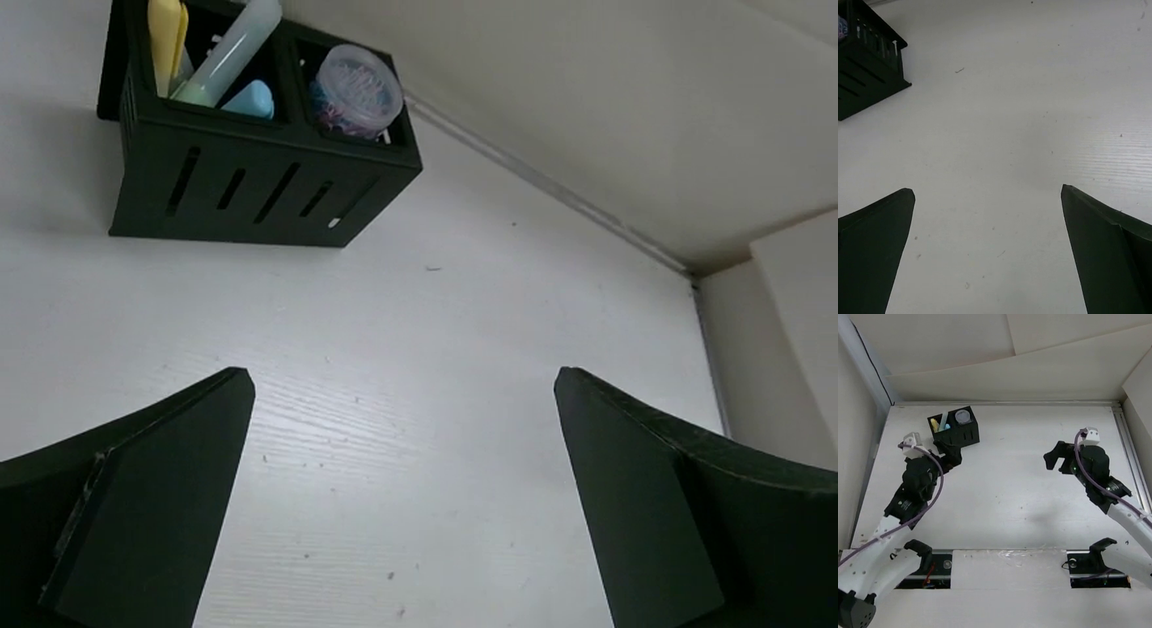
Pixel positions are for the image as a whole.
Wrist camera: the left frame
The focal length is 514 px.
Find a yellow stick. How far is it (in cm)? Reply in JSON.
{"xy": [166, 39], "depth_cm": 28.3}
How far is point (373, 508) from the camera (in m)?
0.39
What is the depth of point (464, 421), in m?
0.48
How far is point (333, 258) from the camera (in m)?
0.46
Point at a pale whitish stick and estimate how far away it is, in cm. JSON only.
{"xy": [236, 53], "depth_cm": 31.0}
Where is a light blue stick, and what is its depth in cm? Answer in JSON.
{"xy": [249, 98], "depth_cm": 30.2}
